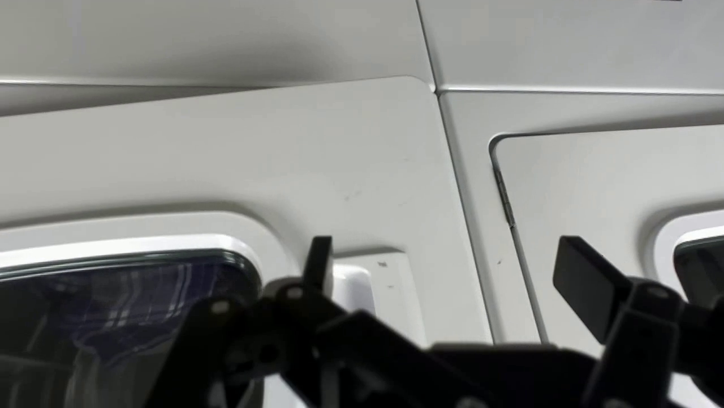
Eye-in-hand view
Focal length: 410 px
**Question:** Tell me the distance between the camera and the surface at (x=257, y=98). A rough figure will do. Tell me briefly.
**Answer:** The camera is 45 centimeters from the surface at (x=257, y=98).

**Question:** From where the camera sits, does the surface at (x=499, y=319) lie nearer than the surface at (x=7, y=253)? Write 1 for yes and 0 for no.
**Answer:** 0

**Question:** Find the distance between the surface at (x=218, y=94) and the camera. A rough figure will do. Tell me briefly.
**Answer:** Roughly 46 centimeters.

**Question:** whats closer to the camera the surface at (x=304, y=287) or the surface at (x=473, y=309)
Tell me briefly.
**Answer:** The surface at (x=304, y=287) is closest.

